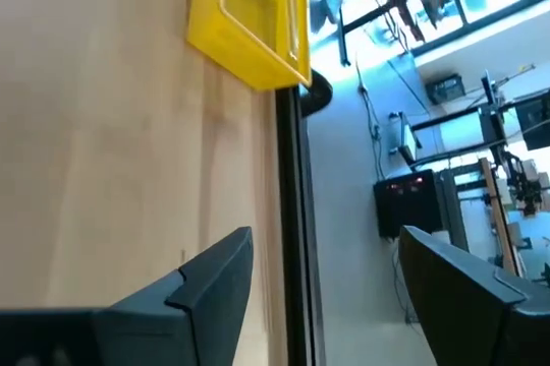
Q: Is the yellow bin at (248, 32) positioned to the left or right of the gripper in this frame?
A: Going by the photo, left.
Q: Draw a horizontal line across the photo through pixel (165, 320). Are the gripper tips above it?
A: Yes.
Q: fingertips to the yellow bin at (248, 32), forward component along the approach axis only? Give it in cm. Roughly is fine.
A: 18 centimeters along the approach axis.
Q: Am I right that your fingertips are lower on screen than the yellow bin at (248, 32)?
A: Yes.
